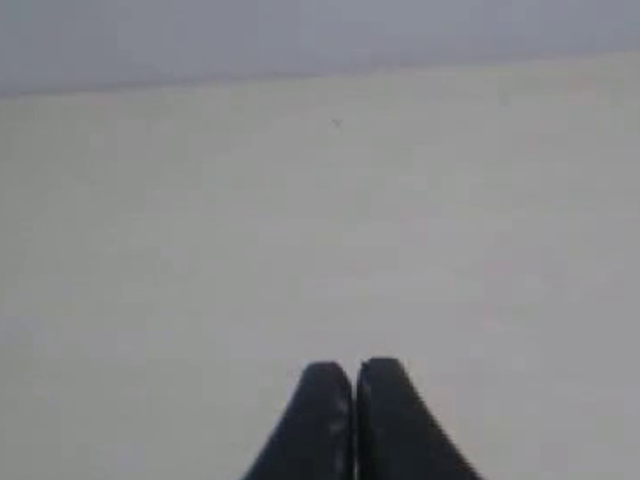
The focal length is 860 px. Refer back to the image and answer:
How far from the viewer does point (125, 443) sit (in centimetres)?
43.2

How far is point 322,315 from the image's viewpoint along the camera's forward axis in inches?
18.38

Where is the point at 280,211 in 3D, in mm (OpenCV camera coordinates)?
(-25, -18, 538)

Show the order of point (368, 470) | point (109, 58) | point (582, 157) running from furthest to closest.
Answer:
point (109, 58) → point (582, 157) → point (368, 470)

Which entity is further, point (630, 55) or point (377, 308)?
point (630, 55)

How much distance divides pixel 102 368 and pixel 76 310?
5.2 cm

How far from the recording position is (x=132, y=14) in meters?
0.637

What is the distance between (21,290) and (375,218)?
217 millimetres

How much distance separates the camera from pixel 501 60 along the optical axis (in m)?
0.608

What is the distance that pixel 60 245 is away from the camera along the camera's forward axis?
1.827 ft

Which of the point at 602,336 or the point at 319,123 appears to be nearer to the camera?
the point at 602,336

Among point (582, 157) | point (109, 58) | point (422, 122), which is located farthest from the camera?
point (109, 58)

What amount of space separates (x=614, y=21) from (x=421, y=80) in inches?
5.35

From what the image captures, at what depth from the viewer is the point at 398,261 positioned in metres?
0.485

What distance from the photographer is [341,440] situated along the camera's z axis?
9.5 centimetres

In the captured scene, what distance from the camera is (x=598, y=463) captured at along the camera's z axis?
37.4 cm

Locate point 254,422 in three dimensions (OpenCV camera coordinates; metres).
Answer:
(-0.032, 0.088, 0.425)

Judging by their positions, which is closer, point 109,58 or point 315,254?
point 315,254

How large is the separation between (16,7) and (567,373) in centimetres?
48.3

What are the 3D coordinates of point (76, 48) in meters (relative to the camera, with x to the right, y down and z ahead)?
(-0.188, -0.148, 0.668)

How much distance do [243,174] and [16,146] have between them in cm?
19.5

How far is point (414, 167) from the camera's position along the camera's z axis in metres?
0.543

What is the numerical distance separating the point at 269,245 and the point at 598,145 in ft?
0.687
